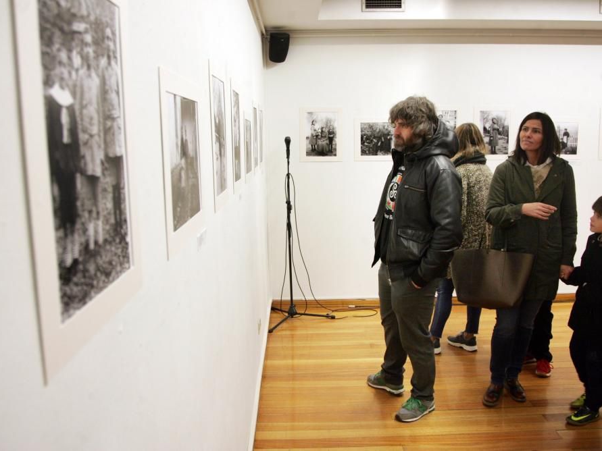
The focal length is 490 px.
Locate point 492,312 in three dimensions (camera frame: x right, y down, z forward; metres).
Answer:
(1.91, 0.87, 4.86)

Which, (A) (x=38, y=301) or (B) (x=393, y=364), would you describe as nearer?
(A) (x=38, y=301)

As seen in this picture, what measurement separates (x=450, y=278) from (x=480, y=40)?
8.59 ft

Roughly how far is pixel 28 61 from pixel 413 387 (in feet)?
9.92

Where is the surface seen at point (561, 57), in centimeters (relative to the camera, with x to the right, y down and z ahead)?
(267, -173, 499)

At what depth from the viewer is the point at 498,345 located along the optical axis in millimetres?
3005

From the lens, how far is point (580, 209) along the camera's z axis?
5189 millimetres

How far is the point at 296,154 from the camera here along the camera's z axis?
16.3 ft

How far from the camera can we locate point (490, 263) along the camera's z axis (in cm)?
288

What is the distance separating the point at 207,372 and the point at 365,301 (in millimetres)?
3903

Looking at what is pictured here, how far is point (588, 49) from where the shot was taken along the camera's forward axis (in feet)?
16.4

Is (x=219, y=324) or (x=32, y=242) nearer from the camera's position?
(x=32, y=242)

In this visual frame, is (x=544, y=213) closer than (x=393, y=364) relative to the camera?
Yes

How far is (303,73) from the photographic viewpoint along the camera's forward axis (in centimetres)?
488

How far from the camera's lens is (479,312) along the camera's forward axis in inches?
158

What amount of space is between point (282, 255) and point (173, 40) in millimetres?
4095

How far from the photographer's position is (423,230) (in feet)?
8.69

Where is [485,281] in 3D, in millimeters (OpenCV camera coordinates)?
(1099, 336, 2898)

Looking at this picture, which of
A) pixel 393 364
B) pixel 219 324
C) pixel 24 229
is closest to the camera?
pixel 24 229

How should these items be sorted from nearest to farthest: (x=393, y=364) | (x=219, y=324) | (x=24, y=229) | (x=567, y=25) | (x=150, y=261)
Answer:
(x=24, y=229) → (x=150, y=261) → (x=219, y=324) → (x=393, y=364) → (x=567, y=25)

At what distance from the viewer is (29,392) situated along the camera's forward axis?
0.47 m

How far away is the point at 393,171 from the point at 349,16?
86.0 inches

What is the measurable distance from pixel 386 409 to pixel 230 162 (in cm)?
199
